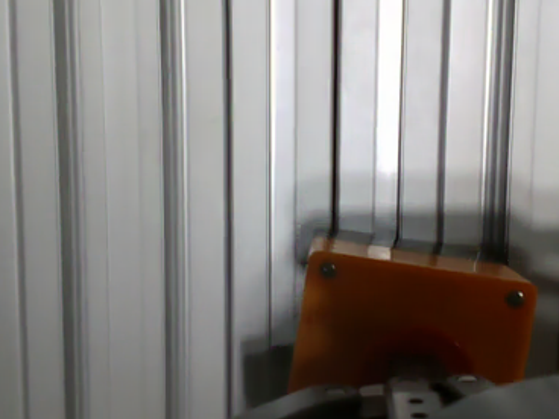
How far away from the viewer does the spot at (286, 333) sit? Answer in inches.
11.8 in
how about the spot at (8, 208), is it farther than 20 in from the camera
no
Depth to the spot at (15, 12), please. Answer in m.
0.292 m
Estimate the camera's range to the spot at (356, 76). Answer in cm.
28.6 cm
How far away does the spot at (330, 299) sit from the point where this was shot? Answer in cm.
23.6 cm
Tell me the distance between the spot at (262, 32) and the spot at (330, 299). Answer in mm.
119 mm
